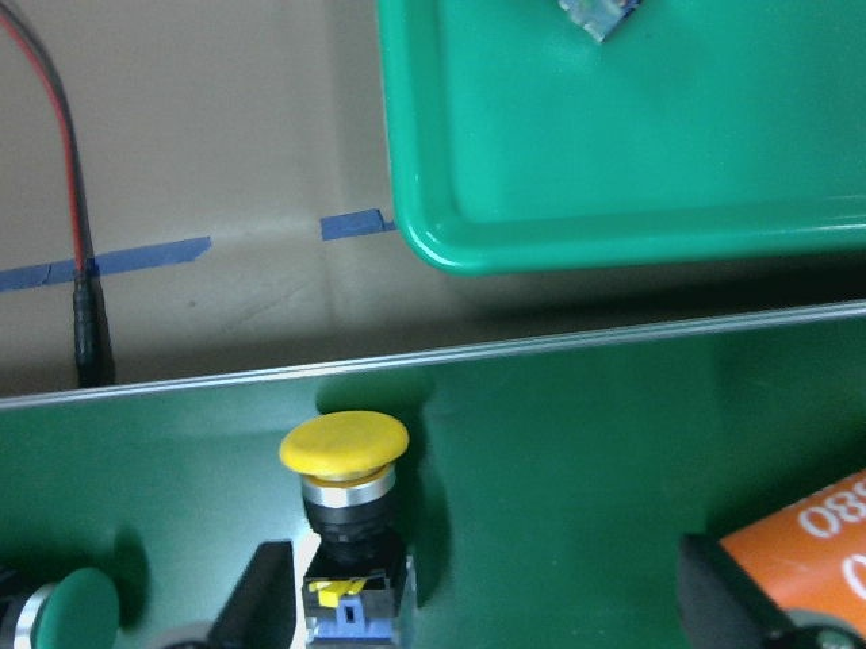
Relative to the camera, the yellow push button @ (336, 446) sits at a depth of 8 inches.
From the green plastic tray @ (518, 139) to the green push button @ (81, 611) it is 9 inches.
